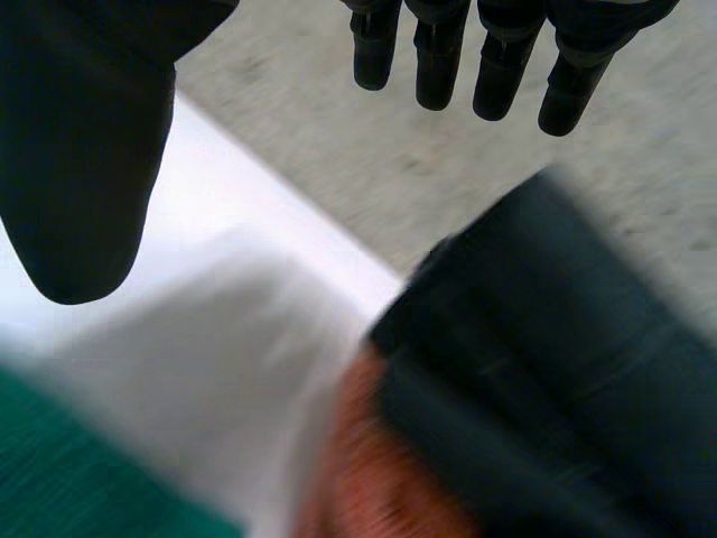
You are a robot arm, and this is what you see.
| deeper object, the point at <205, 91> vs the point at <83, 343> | point at <205, 91> |
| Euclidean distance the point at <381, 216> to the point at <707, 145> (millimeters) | 344 |
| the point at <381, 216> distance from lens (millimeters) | 511 |
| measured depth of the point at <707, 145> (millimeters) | 449 |
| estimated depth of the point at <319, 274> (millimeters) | 355 |
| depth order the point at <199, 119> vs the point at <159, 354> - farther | point at <199, 119> |
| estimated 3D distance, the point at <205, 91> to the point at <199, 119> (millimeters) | 38 |
